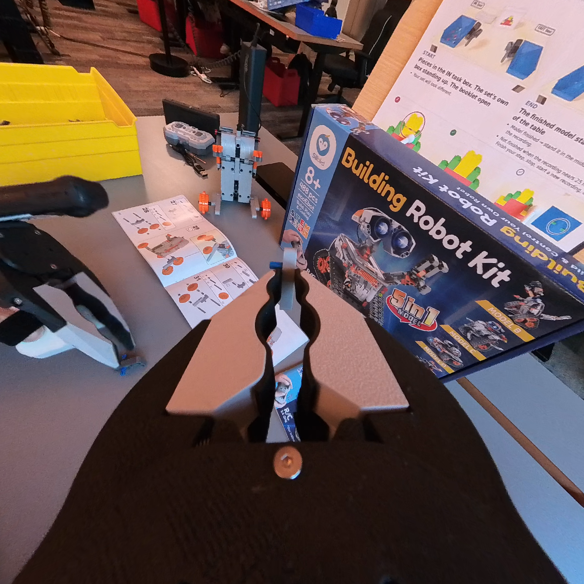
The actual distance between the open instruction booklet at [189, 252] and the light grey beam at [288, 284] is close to 28.5 centimetres.
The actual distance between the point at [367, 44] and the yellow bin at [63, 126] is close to 310.1 centimetres.
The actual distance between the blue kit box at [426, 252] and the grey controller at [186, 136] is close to 55.9 centimetres.
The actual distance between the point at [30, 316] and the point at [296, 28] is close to 241.9 centimetres.
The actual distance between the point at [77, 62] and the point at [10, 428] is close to 343.0 centimetres.
